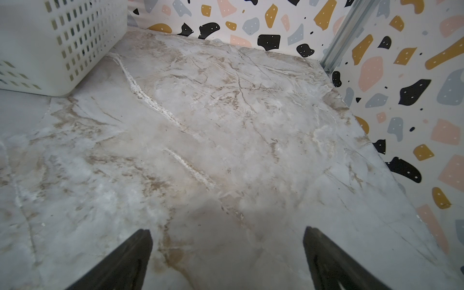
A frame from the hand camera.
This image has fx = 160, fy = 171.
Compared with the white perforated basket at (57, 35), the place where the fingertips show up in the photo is lower.
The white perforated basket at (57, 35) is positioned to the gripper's left.
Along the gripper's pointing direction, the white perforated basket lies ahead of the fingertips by 0.120 meters.
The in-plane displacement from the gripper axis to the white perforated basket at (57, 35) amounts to 0.167 meters to the left and 0.106 meters up.
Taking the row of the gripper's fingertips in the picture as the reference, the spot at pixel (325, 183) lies above it.
